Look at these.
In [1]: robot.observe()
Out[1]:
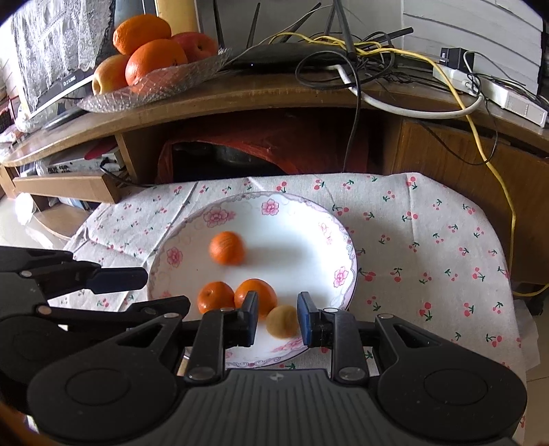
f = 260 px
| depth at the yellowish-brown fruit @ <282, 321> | 175 mm |
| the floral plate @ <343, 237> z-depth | 219 mm |
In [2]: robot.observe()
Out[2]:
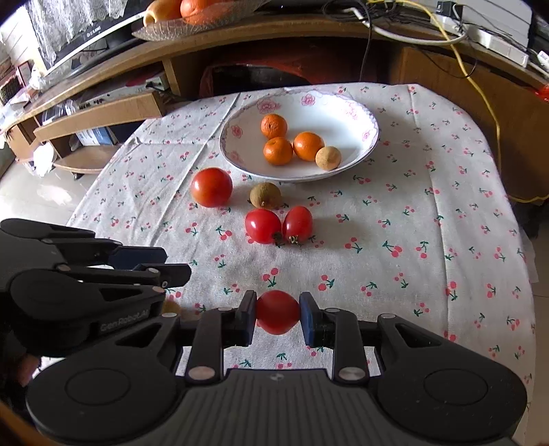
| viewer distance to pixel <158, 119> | 413 mm |
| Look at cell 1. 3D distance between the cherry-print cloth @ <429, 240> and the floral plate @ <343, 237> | 105 mm |
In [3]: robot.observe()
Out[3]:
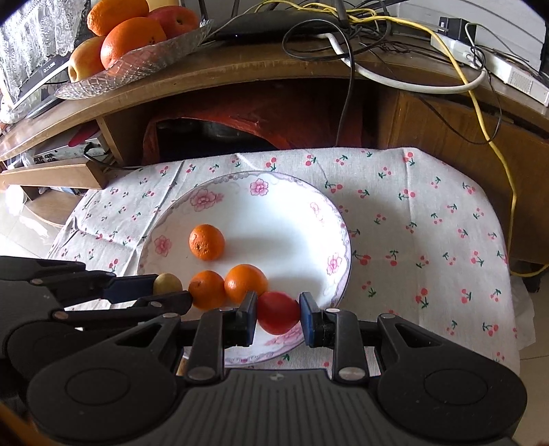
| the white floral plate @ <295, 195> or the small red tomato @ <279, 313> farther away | The white floral plate |
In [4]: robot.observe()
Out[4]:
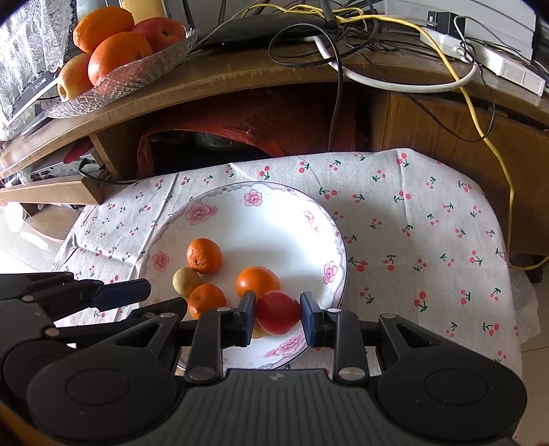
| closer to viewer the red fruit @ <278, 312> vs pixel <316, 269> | The red fruit @ <278, 312> |
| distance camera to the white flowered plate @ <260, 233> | 249 mm |
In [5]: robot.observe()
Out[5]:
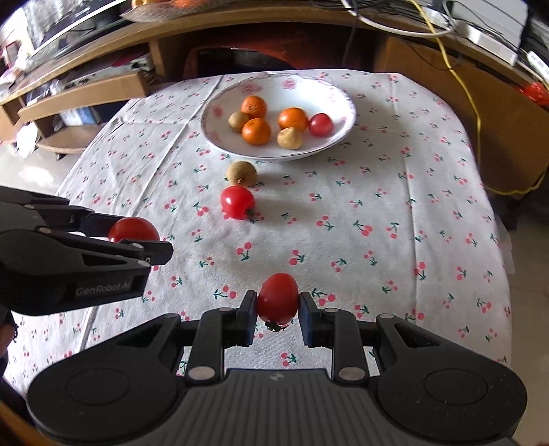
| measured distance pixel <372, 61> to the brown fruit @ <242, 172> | 428 mm |
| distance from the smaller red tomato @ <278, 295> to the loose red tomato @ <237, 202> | 112 mm |
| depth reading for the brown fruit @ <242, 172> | 242 mm |
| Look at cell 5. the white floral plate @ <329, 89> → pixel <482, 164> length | 338 mm |
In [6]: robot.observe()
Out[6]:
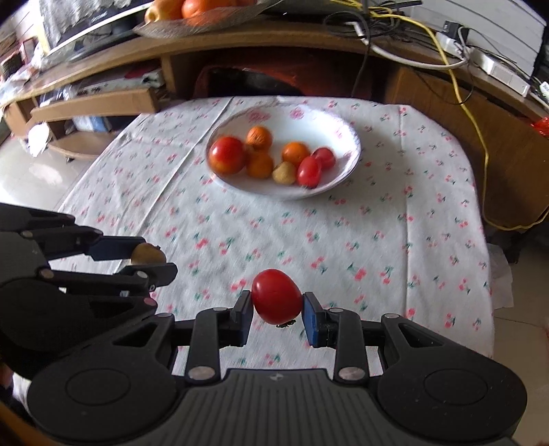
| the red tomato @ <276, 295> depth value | 134 mm |
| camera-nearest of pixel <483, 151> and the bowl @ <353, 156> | The bowl @ <353, 156> |
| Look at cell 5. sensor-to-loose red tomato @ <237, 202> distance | 223 mm |
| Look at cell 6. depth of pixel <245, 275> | 237 mm |
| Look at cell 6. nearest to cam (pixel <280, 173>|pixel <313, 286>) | Pixel <313, 286> |
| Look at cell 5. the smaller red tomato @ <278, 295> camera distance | 137 mm |
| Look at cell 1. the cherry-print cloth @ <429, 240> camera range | 237 mm |
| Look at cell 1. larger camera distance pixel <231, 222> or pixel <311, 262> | Pixel <231, 222> |
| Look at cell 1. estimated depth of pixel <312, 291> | 215 mm |
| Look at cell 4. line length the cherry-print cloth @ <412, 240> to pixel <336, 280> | 98 mm |
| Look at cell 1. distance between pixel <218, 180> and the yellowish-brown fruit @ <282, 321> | 243 mm |
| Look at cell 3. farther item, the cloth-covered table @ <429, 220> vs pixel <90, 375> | The cloth-covered table @ <429, 220> |
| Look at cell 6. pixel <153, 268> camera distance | 159 mm |
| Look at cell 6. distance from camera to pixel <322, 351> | 196 mm |
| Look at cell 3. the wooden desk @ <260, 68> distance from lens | 213 mm |
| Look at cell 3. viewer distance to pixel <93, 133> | 333 mm |
